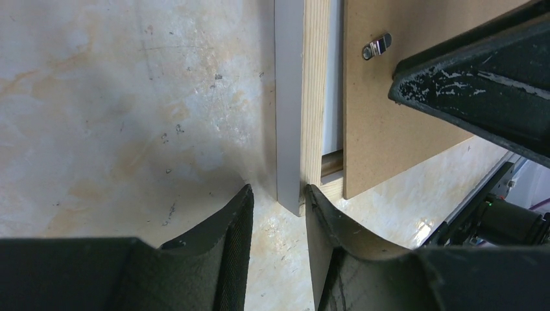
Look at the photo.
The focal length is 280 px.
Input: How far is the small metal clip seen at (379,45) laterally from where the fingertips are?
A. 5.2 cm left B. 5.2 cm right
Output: B
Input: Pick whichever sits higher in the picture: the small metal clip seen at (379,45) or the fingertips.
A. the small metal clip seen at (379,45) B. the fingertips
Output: A
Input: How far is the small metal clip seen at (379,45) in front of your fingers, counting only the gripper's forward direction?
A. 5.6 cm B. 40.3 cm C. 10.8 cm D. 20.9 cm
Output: A
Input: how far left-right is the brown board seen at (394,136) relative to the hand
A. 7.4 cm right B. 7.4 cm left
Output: A
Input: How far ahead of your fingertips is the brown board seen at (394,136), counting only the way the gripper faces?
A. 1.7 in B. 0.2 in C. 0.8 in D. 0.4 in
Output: A
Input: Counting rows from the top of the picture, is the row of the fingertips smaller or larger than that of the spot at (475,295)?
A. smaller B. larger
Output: A
